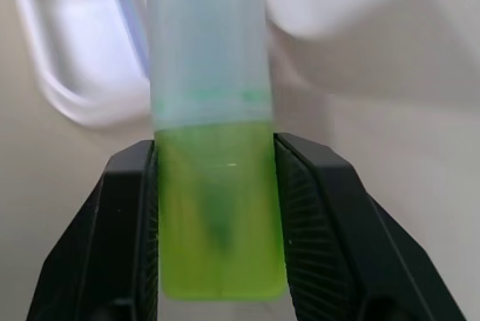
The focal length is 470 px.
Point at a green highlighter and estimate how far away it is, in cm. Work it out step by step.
Location: (220, 215)
Endpoints: (152, 67), (267, 61)
Span in pixels = √((267 - 152)² + (67 - 61)²) = 115 px
Real span ≈ 2.4 cm
Depth = focal length · real span / span in pixels = 470 · 2.4 / 115 = 9.8 cm
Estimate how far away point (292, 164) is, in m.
0.082
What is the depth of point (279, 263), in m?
0.090
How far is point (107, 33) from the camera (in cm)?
18.7
